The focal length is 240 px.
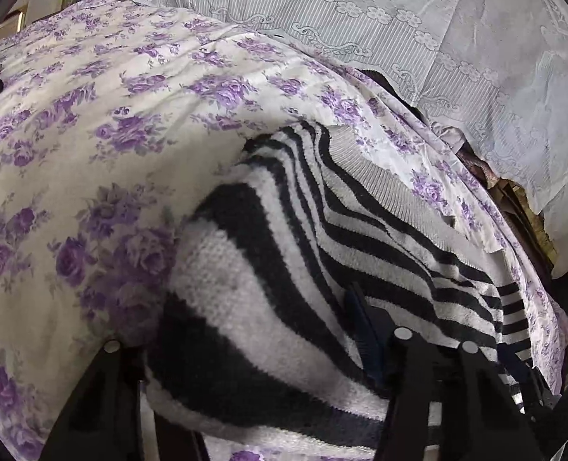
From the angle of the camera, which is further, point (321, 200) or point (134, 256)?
point (321, 200)

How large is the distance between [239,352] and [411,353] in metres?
0.057

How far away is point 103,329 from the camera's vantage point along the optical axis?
65 mm

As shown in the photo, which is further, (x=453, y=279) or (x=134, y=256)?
(x=453, y=279)

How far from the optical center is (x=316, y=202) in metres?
0.139

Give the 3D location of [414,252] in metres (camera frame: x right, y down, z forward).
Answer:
(0.107, 0.018, 0.175)

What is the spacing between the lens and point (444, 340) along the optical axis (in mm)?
123

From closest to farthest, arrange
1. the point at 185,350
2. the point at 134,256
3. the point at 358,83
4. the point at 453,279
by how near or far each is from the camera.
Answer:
the point at 185,350 → the point at 134,256 → the point at 453,279 → the point at 358,83

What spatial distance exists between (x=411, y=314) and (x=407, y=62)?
0.488 meters

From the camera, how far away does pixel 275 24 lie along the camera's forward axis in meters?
0.371

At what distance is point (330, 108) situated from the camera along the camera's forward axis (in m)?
0.249

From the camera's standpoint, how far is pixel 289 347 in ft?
0.236

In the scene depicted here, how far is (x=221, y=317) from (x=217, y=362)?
0.044 ft

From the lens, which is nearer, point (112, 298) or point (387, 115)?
point (112, 298)

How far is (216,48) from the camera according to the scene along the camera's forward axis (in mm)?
230

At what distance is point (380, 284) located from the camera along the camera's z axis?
130mm

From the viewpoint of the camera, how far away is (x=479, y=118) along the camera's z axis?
1.115 feet

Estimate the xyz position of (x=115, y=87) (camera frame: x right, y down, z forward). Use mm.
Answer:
(-141, -118, 133)

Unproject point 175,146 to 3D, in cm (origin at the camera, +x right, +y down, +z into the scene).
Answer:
(-6.4, -4.9, 12.4)

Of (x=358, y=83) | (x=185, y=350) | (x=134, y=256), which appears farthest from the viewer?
(x=358, y=83)

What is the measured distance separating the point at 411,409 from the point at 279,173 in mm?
106

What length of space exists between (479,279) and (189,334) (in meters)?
0.268

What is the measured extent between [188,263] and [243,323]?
24mm
